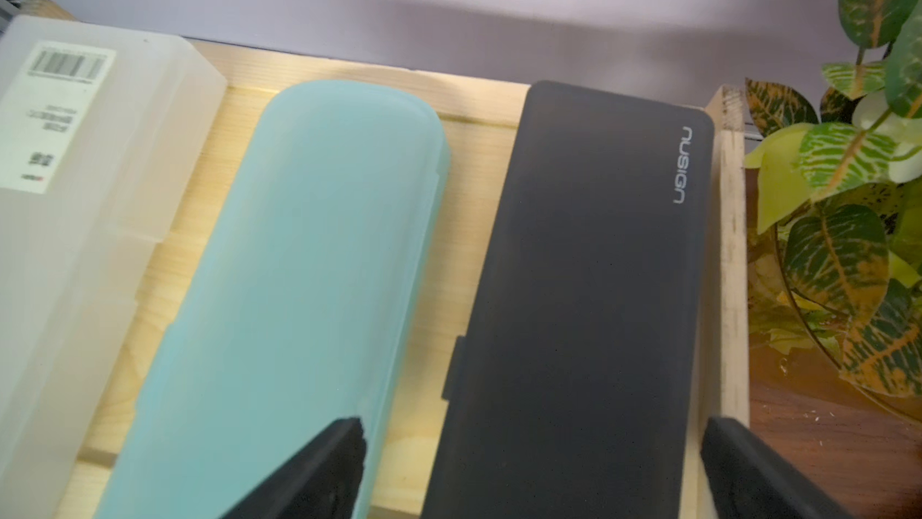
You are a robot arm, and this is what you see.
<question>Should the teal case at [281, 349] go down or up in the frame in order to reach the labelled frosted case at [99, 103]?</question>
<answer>up</answer>
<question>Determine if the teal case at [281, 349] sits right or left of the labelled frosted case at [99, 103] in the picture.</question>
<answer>right</answer>
